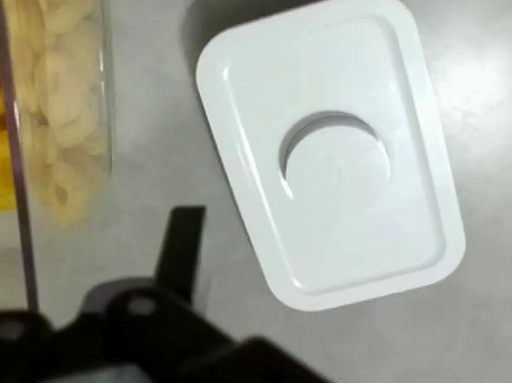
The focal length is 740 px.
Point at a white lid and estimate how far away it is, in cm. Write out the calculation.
Location: (317, 93)
Opposite edges: (231, 182), (440, 125)
Size in the image = sqrt((440 - 231)^2 + (182 - 125)^2) = 217 px
Real size: about 11.5 cm
Distance from the camera = focal length * real size / size in the image = 740 * 11.5 / 217 = 39.2 cm
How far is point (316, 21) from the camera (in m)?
0.357
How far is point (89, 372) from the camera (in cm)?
11.0
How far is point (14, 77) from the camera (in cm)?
21.3
